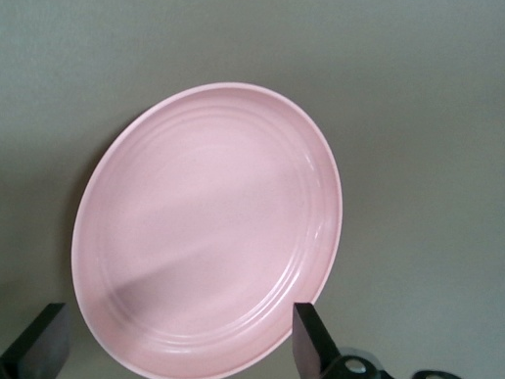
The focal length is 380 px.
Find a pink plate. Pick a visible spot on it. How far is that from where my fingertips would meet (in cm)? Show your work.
Where the fingertips would meet: at (181, 311), depth ≈ 16.4 cm
Pink plate: at (207, 232), depth ≈ 26.1 cm
Forward = object depth - fingertip depth = 26.1 - 16.4 = 9.7 cm
Right of the fingertips ≈ 1.2 cm
Down from the fingertips ≈ -1.8 cm
Total distance = √(forward² + right² + down²) = √(9.7² + 1.2² + (-1.8)²) = 9.9 cm
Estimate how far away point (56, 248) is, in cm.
21.8
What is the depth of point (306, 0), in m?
0.279
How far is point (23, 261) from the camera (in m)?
0.210
